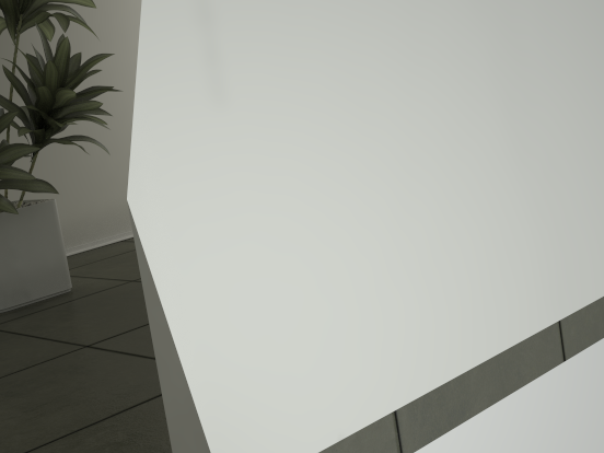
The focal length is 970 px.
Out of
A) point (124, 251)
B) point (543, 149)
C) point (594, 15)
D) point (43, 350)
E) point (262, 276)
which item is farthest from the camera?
point (124, 251)

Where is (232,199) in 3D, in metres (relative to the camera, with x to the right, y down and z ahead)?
(-0.12, -0.04, 1.62)

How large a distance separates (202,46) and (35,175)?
297cm

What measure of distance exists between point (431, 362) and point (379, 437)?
0.68 ft

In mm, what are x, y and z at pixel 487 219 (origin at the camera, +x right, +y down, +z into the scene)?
(399, -17, 2145)

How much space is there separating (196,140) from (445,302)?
73 centimetres

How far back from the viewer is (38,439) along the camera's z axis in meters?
2.04

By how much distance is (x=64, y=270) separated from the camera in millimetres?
3568

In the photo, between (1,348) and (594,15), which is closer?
(594,15)

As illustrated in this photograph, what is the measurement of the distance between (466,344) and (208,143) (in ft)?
2.65

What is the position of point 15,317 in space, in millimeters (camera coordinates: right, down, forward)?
(-987, 317, 3278)

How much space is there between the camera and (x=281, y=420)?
1702 mm

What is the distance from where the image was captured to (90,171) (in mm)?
4561

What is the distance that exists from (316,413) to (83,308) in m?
1.69

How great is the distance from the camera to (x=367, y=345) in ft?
6.11

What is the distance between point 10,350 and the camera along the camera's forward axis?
283 cm

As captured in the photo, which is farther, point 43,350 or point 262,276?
point 43,350

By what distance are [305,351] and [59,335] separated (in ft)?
4.63

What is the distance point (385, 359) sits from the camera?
1.90 metres

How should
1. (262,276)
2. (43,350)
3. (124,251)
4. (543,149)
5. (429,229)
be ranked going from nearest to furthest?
(262,276) → (429,229) → (543,149) → (43,350) → (124,251)

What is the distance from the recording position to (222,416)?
5.27ft

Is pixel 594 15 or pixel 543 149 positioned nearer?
pixel 543 149

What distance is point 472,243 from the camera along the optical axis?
210cm
